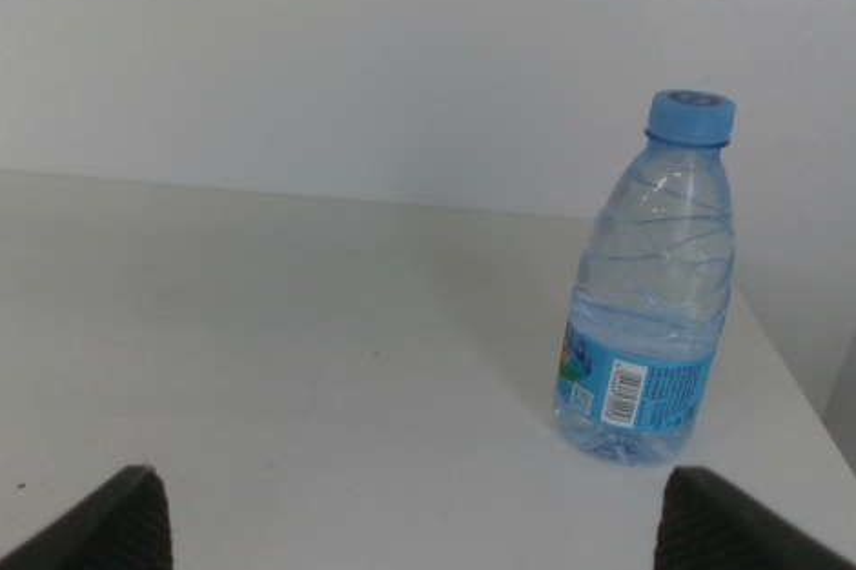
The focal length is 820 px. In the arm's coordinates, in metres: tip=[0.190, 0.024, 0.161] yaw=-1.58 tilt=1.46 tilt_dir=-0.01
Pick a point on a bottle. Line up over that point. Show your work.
Bottle: pixel (652, 290)
Where the gripper would land: below the picture
Offset right in the picture ≈ 0.113 m
Offset up in the picture ≈ 0.222 m
Picture right, in the arm's axes = (cos(yaw), sin(yaw)) = (cos(-1.58), sin(-1.58)) = (-0.009, -1.000)
Picture up, in the arm's axes = (-sin(yaw), cos(yaw)) = (1.000, -0.009)
Move = offset right * picture right + offset up * picture up = 0.113 * (-0.009, -1.000) + 0.222 * (1.000, -0.009) = (0.221, -0.115) m
New position = tip + move = (0.190, 0.024) + (0.221, -0.115) = (0.411, -0.091) m
Length of the move = sqrt(0.221^2 + (-0.115)^2) = 0.249 m
Lined up before moving (within 0.02 m)? 0.249 >= 0.02, so no
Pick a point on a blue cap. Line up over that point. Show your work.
Blue cap: pixel (692, 115)
Where the gripper would land: below the picture
Offset right in the picture ≈ 0.113 m
Offset up in the picture ≈ 0.224 m
Picture right, in the arm's axes = (cos(yaw), sin(yaw)) = (cos(-1.58), sin(-1.58)) = (-0.009, -1.000)
Picture up, in the arm's axes = (-sin(yaw), cos(yaw)) = (1.000, -0.009)
Move = offset right * picture right + offset up * picture up = 0.113 * (-0.009, -1.000) + 0.224 * (1.000, -0.009) = (0.223, -0.115) m
New position = tip + move = (0.190, 0.024) + (0.223, -0.115) = (0.413, -0.091) m
Length of the move = sqrt(0.223^2 + (-0.115)^2) = 0.251 m
Lined up before moving (within 0.02 m)? 0.251 >= 0.02, so no
